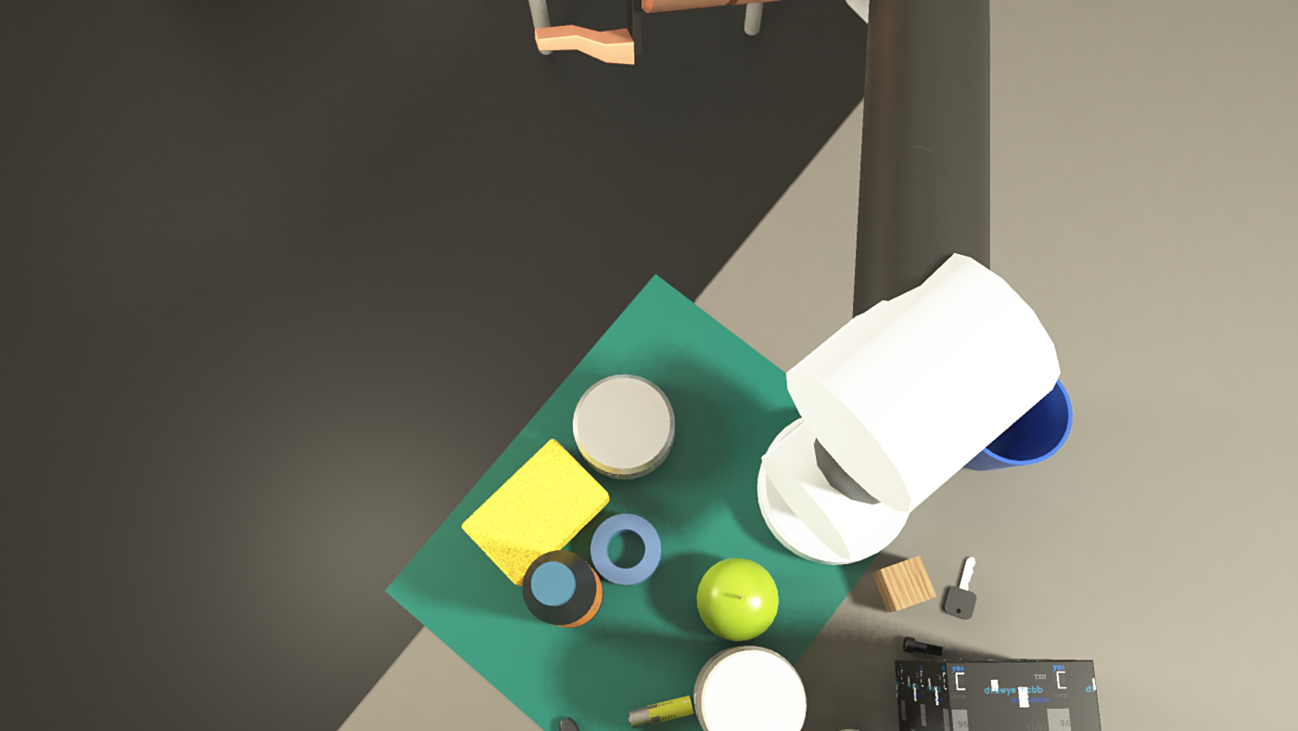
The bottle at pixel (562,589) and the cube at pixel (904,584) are 285 mm apart.
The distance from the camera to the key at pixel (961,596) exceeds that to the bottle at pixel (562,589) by 134 mm.
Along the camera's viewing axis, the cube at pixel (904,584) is 846 mm out.
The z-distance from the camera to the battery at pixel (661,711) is 842 mm.
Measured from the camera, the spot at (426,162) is 1902 mm away.
